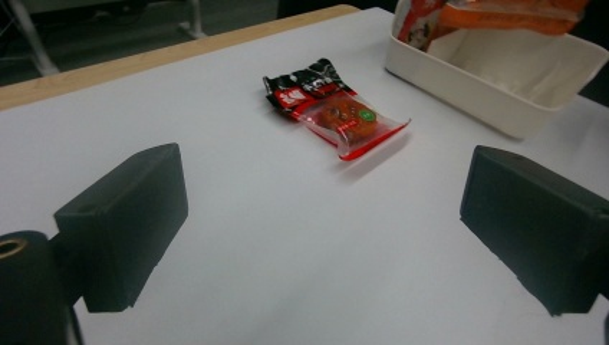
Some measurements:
[INFO] camera proximity the packet at (333, 108) vs the tray at (467, 101): the packet
[INFO] point (72, 62) observed depth: 1.484 m
[INFO] nearest pick (point (283, 242), point (125, 153)): point (283, 242)
[INFO] point (279, 219) depth value: 0.255 m
